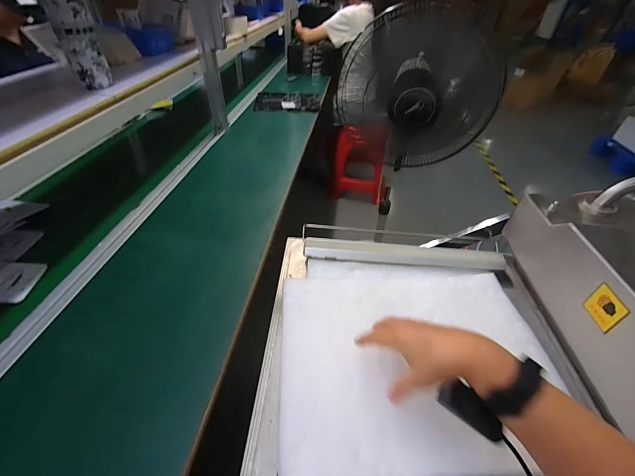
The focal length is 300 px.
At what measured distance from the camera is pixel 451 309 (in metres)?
0.529

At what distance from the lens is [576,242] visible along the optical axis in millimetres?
451

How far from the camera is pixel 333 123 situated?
1.781m

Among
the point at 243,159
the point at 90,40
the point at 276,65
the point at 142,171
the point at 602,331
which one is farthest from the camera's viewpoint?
the point at 276,65

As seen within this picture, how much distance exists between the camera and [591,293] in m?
0.420

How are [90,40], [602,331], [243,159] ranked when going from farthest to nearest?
[243,159]
[90,40]
[602,331]

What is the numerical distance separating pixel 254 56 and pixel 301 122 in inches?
48.08

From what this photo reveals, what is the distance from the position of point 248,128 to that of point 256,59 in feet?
4.172

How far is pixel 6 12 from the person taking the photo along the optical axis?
1005 millimetres

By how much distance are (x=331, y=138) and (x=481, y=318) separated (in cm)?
151.4

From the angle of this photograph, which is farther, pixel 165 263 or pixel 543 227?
pixel 165 263

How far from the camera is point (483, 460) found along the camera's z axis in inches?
13.29

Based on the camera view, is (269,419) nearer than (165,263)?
Yes

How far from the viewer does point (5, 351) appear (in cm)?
43.5

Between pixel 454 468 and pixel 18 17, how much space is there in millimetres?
1689

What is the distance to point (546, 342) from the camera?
526mm

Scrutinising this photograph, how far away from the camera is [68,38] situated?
21.85 inches

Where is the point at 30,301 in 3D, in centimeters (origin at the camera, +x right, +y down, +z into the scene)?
(-47.5, 10.4, 49.5)

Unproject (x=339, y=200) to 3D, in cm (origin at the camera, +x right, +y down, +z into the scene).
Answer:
(13.8, -23.8, 189.9)

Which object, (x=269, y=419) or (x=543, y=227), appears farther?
(x=543, y=227)

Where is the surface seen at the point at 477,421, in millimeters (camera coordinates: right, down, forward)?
(175, 201, 330)

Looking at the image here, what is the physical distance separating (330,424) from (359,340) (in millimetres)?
109

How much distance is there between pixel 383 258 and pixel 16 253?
0.704m
